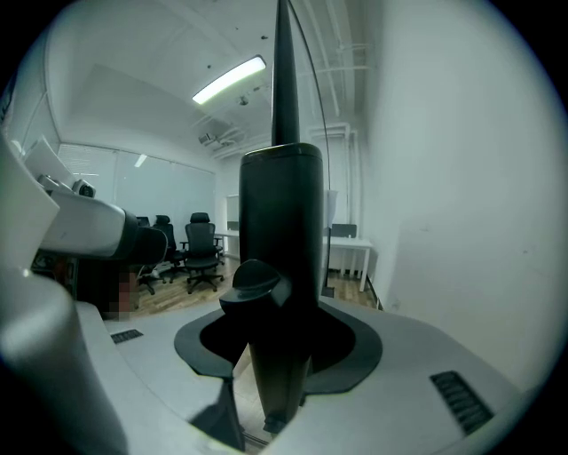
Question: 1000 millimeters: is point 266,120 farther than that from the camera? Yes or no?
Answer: yes

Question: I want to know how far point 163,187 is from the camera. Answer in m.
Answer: 2.046

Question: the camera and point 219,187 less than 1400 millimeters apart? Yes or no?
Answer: no

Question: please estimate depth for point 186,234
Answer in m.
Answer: 1.910

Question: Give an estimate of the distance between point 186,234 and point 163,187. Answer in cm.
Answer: 118.6

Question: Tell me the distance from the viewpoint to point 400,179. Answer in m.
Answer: 1.066

